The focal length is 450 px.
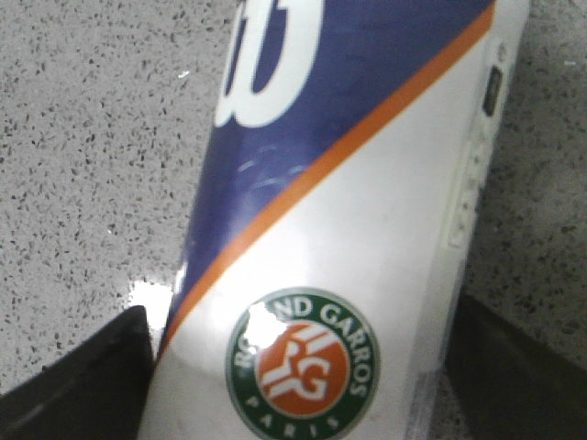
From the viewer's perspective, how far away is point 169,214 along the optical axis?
171mm

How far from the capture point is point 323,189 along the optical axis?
0.286 feet

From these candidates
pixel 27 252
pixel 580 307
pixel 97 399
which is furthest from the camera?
pixel 27 252

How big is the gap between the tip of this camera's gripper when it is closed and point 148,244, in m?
0.081

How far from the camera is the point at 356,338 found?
3.41 inches

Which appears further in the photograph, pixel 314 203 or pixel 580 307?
pixel 580 307

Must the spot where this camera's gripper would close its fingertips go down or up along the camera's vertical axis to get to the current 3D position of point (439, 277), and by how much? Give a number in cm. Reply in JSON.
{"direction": "up", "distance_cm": 1.8}

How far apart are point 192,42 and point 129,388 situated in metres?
0.127

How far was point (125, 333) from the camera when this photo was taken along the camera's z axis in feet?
0.322

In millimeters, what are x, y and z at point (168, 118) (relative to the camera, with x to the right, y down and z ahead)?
(-47, -35, 173)

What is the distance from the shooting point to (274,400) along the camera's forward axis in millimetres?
87

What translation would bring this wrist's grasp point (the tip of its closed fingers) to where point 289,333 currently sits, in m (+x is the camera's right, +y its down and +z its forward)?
(-0.003, -0.008, -0.029)

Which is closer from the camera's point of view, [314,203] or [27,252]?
[314,203]

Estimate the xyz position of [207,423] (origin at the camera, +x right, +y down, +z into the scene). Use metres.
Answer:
(-0.016, 0.042, 0.089)

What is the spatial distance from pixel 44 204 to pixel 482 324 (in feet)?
0.537

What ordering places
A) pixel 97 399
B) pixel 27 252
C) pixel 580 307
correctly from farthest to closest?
pixel 27 252 → pixel 580 307 → pixel 97 399

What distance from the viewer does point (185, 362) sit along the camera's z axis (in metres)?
0.093

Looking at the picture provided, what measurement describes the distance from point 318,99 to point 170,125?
100 millimetres

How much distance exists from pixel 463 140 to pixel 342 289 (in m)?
0.038

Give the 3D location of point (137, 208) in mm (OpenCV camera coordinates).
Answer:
(-59, 0, 173)

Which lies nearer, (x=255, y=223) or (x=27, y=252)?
(x=255, y=223)

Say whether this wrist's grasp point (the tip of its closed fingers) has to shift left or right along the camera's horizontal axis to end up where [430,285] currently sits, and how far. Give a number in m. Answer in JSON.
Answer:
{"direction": "right", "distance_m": 0.025}

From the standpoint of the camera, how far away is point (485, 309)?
4.08 inches

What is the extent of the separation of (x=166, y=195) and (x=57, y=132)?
5.3 cm

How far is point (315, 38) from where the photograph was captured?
88mm

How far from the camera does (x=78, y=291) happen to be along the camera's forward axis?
0.574 ft

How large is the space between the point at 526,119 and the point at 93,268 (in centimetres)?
16.4
